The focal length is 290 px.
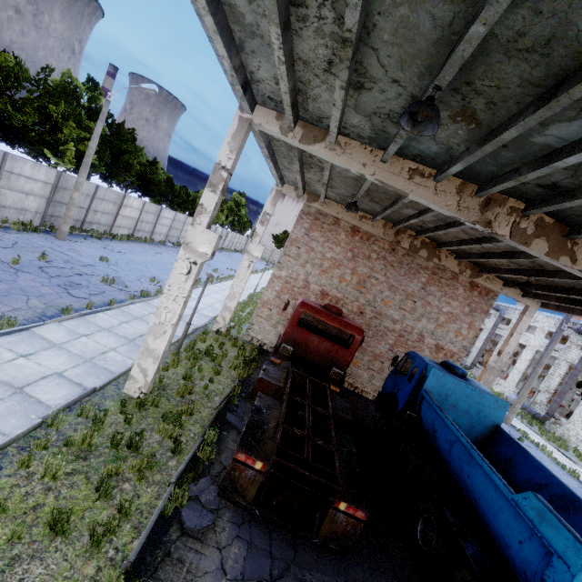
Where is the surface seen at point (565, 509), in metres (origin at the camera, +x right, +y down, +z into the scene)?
(6.35, 5.06, 6.73)

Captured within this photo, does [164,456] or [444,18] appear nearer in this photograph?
[444,18]

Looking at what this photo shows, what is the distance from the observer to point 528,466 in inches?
314

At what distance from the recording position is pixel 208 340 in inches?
523

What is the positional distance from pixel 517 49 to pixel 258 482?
24.3 feet

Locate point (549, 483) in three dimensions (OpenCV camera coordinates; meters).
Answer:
(6.50, 4.83, 7.31)

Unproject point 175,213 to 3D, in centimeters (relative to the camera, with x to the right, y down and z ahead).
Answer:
(-1282, -867, 3244)

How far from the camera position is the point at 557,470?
17844 millimetres

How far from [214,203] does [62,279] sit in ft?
32.2

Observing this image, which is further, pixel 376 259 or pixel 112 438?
pixel 376 259

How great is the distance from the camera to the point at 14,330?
8.00 metres

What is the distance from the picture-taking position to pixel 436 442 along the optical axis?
8367 mm

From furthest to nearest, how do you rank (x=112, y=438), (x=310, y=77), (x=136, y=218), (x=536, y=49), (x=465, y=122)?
(x=136, y=218) → (x=112, y=438) → (x=310, y=77) → (x=465, y=122) → (x=536, y=49)

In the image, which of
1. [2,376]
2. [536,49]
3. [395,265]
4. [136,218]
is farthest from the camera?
[136,218]

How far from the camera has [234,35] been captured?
4699 millimetres

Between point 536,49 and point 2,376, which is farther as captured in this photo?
point 2,376

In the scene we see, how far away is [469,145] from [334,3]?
3357 millimetres

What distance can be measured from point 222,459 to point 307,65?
8364 mm

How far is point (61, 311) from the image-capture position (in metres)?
9.99

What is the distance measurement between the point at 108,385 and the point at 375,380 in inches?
474

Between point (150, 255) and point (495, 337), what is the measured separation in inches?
2069

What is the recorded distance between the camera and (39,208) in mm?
17375

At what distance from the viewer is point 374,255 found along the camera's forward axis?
571 inches
